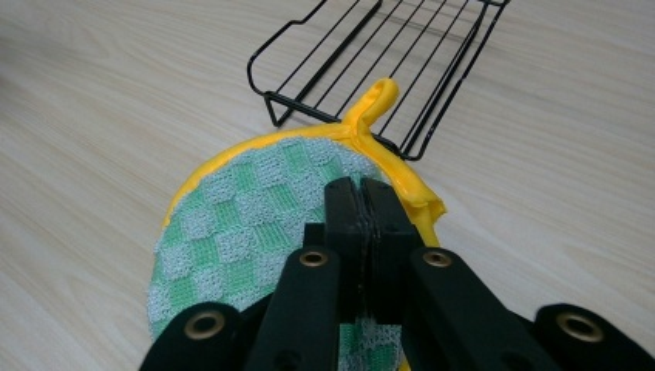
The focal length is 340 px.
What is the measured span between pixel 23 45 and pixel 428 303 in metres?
0.495

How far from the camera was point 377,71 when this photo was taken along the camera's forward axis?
31.5 centimetres

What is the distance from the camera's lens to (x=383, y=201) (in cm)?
8.8

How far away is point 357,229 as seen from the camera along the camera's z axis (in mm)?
77

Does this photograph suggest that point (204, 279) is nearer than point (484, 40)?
Yes

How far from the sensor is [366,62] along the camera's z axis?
0.322 metres

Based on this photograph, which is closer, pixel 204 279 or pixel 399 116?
pixel 204 279

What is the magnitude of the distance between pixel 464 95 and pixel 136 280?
0.297 m

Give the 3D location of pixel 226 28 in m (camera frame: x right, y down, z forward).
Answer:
(-0.108, -0.169, 0.360)

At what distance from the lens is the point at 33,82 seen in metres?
0.335

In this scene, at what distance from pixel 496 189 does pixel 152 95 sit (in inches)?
12.29

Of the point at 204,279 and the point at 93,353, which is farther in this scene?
the point at 93,353

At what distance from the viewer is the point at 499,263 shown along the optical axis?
221mm

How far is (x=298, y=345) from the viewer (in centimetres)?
4.9

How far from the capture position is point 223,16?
372mm

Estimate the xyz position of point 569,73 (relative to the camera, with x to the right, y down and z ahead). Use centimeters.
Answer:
(21.9, -10.1, 30.1)

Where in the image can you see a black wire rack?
(386, 53)

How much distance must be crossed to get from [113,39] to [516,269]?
0.440 meters
